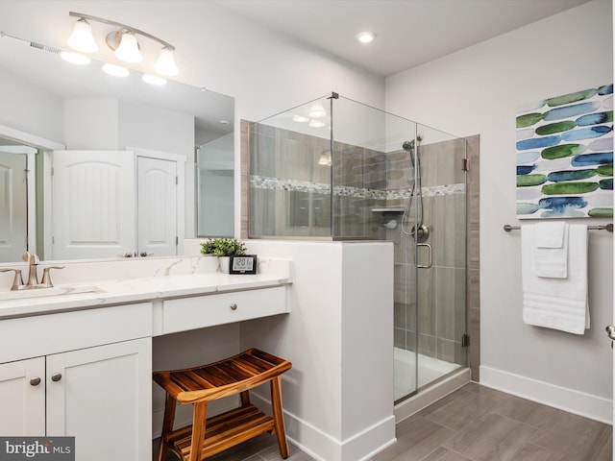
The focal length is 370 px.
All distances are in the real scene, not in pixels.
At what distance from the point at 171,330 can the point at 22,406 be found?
1.70ft

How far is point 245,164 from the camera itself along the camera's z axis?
7.82 feet

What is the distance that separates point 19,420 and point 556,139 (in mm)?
3026

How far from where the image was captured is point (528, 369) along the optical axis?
98.6 inches

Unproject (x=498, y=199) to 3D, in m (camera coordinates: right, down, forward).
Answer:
(1.37, -0.22, 2.64)

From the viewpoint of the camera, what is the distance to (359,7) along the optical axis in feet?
7.62

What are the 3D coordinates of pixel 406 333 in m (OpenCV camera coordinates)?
(0.63, 0.66, 2.34)

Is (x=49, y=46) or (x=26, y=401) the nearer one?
(x=26, y=401)

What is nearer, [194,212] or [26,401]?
[26,401]

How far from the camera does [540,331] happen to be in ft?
8.04

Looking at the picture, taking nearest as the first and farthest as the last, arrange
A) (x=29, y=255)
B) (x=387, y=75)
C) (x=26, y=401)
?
(x=26, y=401) < (x=29, y=255) < (x=387, y=75)

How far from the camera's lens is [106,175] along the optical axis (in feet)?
6.24

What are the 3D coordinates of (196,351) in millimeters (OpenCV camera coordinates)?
(-654, 711, 2172)

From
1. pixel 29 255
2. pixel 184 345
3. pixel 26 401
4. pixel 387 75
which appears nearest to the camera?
pixel 26 401

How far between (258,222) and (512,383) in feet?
6.84

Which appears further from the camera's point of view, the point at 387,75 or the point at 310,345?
the point at 387,75

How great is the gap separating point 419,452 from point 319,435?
53cm

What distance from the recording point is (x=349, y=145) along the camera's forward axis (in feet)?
6.63

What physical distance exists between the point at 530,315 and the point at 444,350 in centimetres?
62

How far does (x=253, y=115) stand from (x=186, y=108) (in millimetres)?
439

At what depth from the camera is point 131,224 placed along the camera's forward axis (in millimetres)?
1978

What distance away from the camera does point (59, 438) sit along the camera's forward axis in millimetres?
1272

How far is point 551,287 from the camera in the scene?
2316 mm
